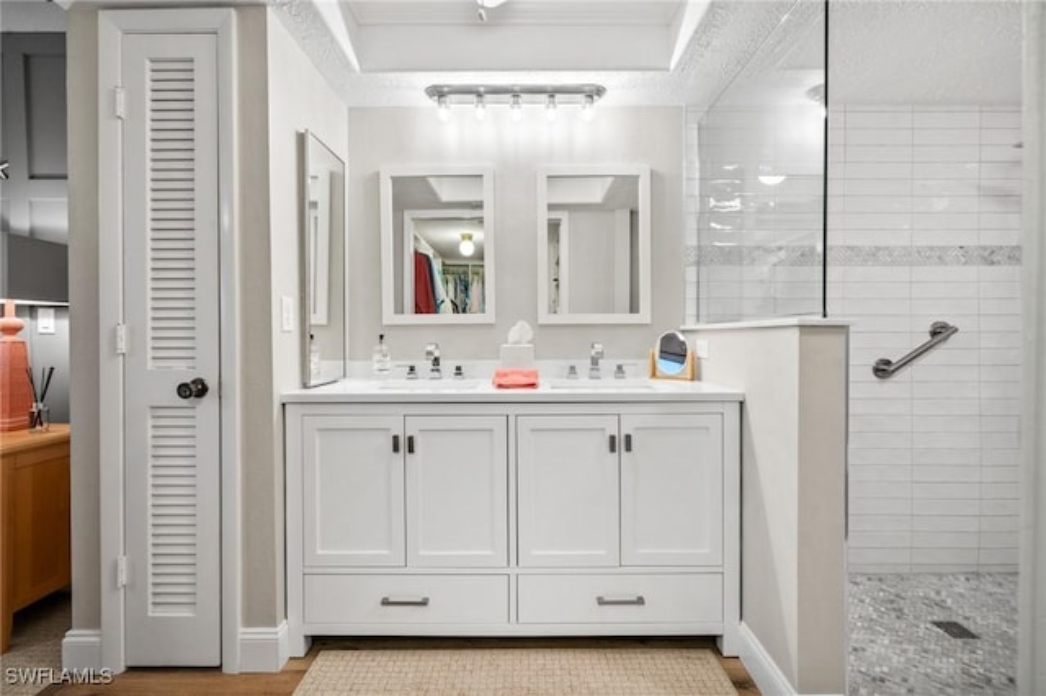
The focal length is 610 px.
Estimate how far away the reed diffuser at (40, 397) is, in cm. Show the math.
Edges: (42, 370), (45, 426)
Actual span ~ 22.6 cm
Apparent span = sqrt((45 - 42)**2 + (426 - 370)**2) = 56 px
Depth = focal length * actual span / apparent span = 610 * 22.6 / 56 = 246.2 cm
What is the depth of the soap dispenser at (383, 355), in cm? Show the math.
Edges: (380, 333), (382, 373)
Actual span ~ 18.4 cm
Apparent span = sqrt((382 - 380)**2 + (373 - 333)**2) = 40 px
Depth = focal length * actual span / apparent span = 610 * 18.4 / 40 = 280.6 cm
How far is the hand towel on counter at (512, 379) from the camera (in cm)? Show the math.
Edges: (493, 378), (538, 378)
Actual span ~ 18.7 cm
Apparent span = 538 - 493 = 45 px
Depth = focal length * actual span / apparent span = 610 * 18.7 / 45 = 253.5 cm
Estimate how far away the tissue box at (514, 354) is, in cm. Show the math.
Edges: (499, 356), (534, 356)
Actual span ~ 15.4 cm
Apparent span = 534 - 499 = 35 px
Depth = focal length * actual span / apparent span = 610 * 15.4 / 35 = 268.4 cm
